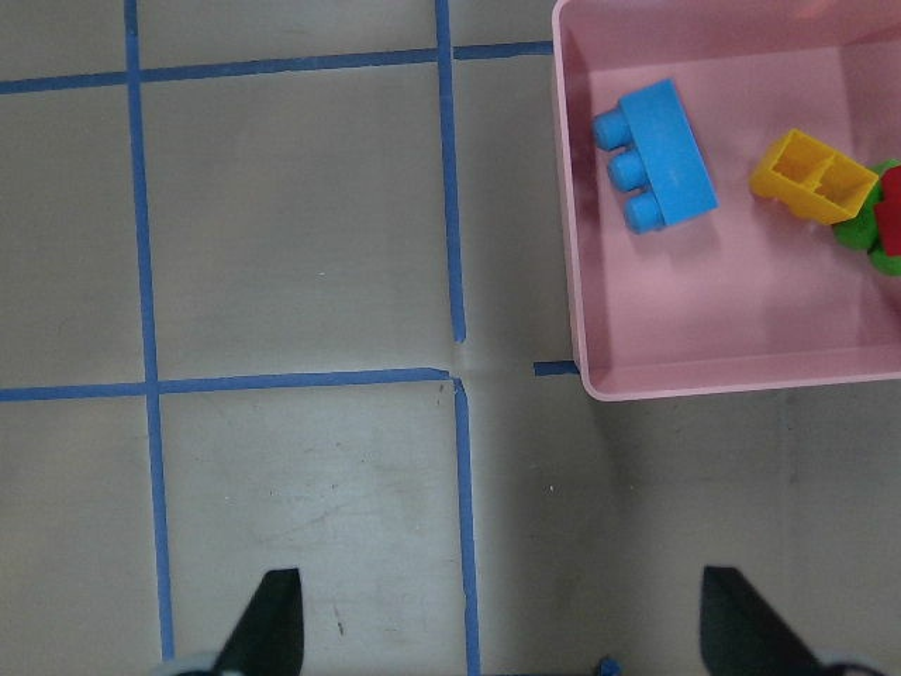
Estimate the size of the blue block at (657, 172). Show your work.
Actual span ≈ 9.4 cm
Endpoints: (628, 95), (677, 222)
Span in the image = √((677 - 628)² + (222 - 95)²) = 136 px
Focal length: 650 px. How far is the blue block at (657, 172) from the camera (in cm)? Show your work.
Depth = focal length × actual span / span in the image = 650 × 9.4 / 136 = 44.9 cm
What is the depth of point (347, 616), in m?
0.51
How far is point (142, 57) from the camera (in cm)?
50.2
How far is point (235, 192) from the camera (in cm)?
50.2
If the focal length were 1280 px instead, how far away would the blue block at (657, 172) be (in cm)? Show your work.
Depth = focal length × actual span / span in the image = 1280 × 9.4 / 136 = 88.5 cm
